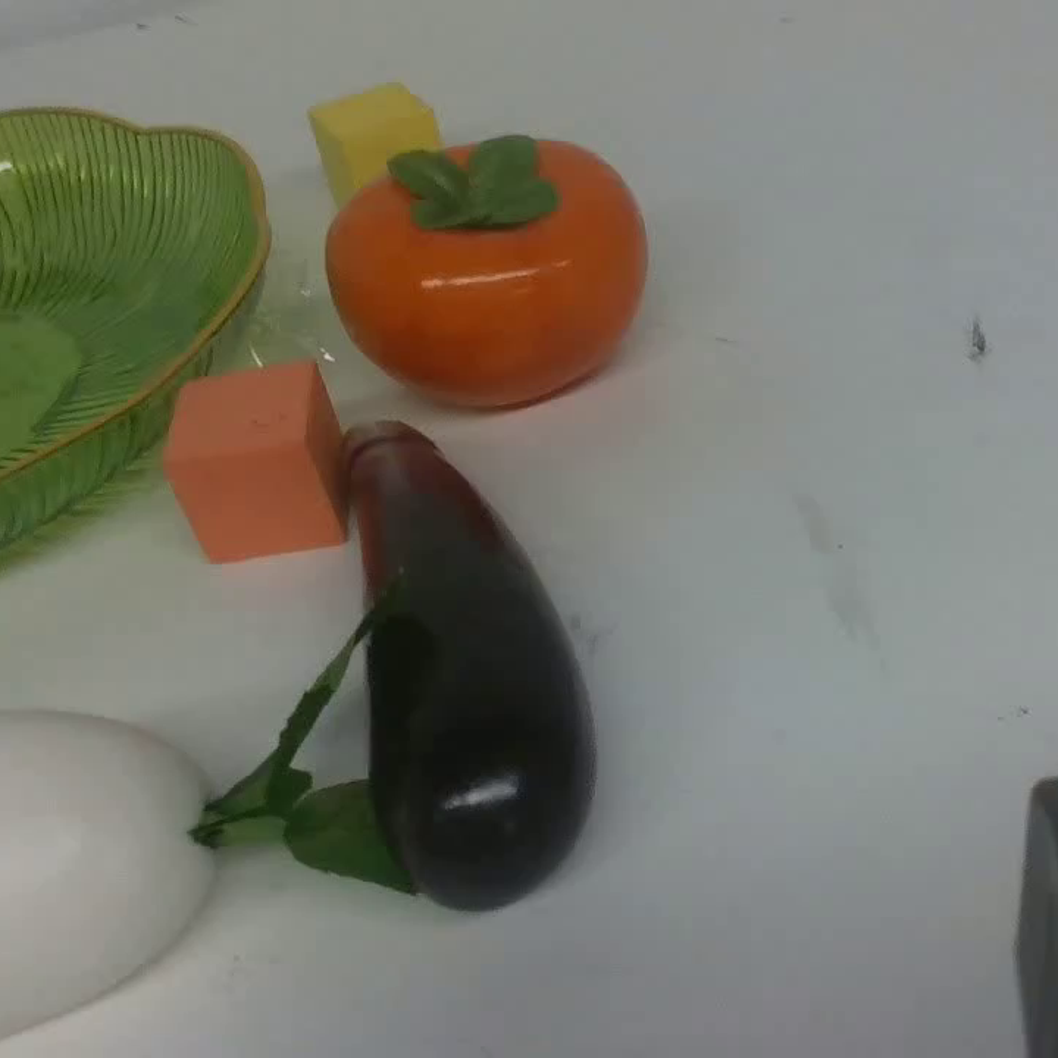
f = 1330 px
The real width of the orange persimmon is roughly 85 millimeters.
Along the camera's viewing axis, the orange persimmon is 347 millimeters out.
